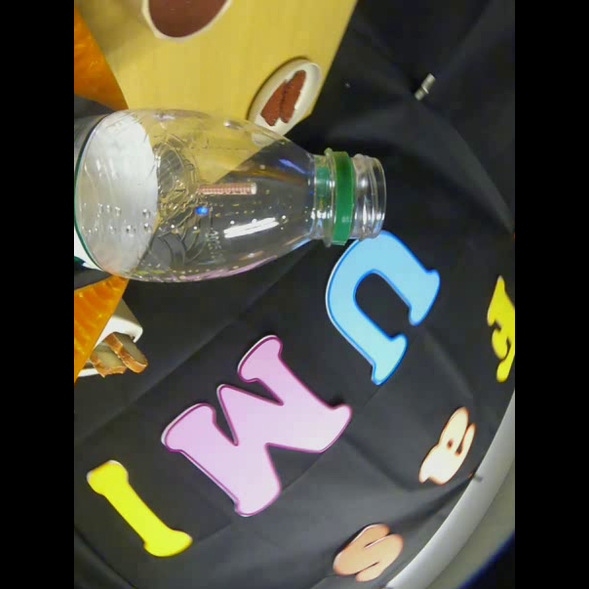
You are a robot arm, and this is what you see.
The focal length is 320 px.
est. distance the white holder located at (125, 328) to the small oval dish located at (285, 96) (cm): 54.9
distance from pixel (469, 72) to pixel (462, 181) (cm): 37.1
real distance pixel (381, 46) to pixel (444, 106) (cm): 32.8
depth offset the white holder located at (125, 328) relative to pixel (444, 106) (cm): -50.1
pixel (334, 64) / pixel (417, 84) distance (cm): 34.6
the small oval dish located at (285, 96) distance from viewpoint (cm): 56.0
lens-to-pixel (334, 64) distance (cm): 83.8
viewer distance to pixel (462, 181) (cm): 91.8
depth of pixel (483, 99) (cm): 72.0
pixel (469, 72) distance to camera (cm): 68.5
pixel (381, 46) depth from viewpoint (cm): 80.3
